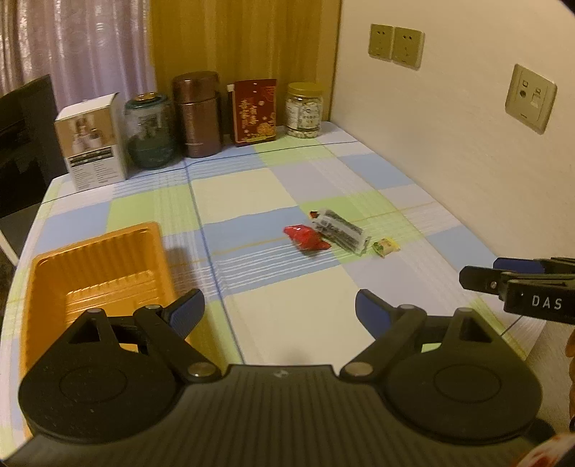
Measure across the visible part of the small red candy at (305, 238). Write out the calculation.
Actual size ≈ 3.4 cm
Endpoints: (297, 247), (314, 230)
Apparent size = √((314 - 297)² + (247 - 230)²) = 24 px
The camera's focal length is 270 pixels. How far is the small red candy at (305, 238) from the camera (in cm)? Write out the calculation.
Distance = focal length · actual size / apparent size = 270 · 3.4 / 24 = 38.2 cm
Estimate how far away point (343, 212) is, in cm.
46.3
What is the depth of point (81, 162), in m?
0.449
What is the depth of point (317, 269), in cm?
36.9
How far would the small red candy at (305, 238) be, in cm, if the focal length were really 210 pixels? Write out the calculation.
Distance = focal length · actual size / apparent size = 210 · 3.4 / 24 = 29.8 cm
